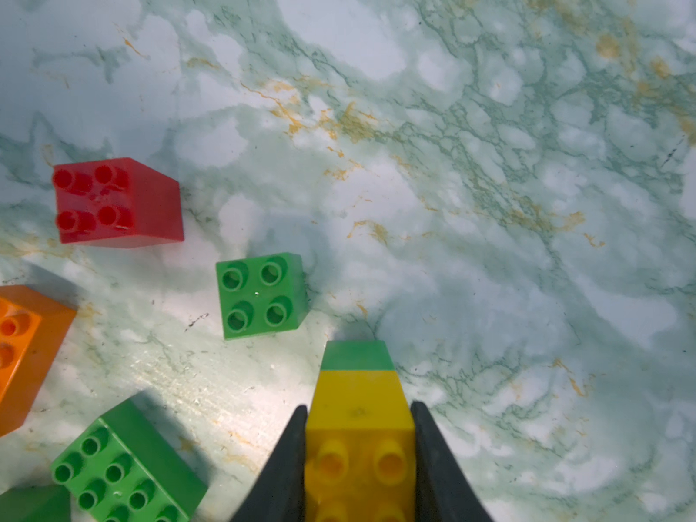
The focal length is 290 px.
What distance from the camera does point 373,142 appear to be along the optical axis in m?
0.167

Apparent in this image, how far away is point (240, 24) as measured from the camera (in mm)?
165

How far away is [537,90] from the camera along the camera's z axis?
173mm

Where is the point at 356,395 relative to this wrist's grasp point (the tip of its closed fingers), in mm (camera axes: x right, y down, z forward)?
(2, -7, 3)

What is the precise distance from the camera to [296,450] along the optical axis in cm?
7.2

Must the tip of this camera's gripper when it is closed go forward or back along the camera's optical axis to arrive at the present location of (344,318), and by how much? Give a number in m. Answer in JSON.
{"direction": "forward", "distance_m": 0.069}

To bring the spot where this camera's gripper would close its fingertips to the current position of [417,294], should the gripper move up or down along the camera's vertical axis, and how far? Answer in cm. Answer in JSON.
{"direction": "up", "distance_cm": 3.1}

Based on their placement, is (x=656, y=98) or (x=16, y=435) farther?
(x=656, y=98)

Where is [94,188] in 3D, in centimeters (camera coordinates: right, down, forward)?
(-10.8, -2.9, 12.4)

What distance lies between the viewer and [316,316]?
16.4 centimetres

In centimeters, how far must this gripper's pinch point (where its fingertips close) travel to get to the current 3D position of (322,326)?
7.1

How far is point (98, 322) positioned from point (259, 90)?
5.87 inches

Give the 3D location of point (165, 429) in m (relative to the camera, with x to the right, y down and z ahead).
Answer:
(-0.099, 0.085, 0.159)

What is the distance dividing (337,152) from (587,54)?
16.3 centimetres

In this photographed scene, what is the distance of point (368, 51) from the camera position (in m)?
0.168

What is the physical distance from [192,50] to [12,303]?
0.151 meters

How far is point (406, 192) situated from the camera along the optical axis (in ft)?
0.551

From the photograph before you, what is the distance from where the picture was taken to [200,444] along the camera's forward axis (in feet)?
0.526

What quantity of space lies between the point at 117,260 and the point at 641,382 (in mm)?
308

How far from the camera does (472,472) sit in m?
0.167

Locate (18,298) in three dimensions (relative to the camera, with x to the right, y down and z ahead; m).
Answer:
(-0.163, 0.017, 0.144)

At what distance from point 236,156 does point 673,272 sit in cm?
26.6

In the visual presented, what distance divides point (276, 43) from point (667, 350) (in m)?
0.286
